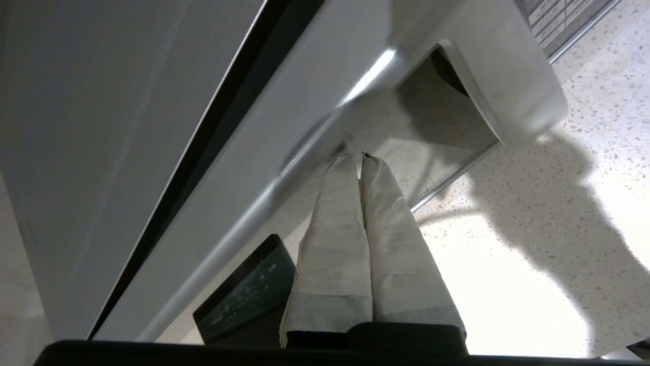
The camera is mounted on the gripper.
Q1. The spot at pixel (582, 138) and the spot at pixel (63, 163): which is further from the camera? Tell me briefly.
A1. the spot at pixel (582, 138)

Q2. The spot at pixel (82, 44) and the spot at pixel (507, 336): which is further from the camera? Tell me briefly.
A2. the spot at pixel (507, 336)

Q3. The spot at pixel (521, 288) and the spot at pixel (613, 155): which is further from the camera? Tell me briefly.
A3. the spot at pixel (521, 288)

Q4. Please report the distance between the lens and the spot at pixel (77, 275). Tell me briefly.
A4. About 9.1 inches.

Q5. Between the spot at pixel (521, 288) and the spot at pixel (613, 155), how far is it? Answer in a sentence.
A5. That's roughly 5.6 inches.

